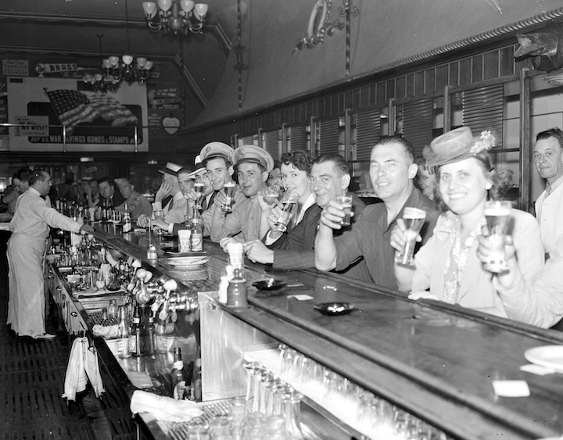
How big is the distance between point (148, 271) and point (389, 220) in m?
1.51

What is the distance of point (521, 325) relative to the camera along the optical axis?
1.63 m

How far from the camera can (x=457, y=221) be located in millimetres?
2396

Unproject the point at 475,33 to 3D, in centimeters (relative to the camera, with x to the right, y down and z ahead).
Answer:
(164, -158, 523)

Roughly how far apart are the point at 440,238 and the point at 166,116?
53.2 feet

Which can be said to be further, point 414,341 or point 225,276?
point 225,276

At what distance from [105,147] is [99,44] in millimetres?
2937

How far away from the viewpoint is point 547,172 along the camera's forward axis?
4543mm

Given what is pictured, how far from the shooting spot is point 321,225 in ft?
9.47

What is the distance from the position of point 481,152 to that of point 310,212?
1.79 metres

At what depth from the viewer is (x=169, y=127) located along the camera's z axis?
17.9 metres

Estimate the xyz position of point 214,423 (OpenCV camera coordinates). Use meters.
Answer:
(-0.22, 0.67, 2.04)

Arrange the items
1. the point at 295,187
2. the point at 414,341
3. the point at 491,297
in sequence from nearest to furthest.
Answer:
the point at 414,341 → the point at 491,297 → the point at 295,187

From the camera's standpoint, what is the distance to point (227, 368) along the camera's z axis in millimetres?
2506

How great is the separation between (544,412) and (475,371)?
9.1 inches

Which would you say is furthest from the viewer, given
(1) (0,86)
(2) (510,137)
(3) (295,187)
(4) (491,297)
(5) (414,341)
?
(1) (0,86)

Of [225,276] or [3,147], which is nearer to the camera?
[225,276]

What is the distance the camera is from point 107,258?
602cm

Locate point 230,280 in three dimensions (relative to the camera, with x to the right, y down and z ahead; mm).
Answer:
(-184, 219, 2217)

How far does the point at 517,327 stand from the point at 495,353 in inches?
10.1

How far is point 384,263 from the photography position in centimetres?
297

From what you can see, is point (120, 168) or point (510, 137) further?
point (120, 168)

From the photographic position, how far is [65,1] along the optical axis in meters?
11.7
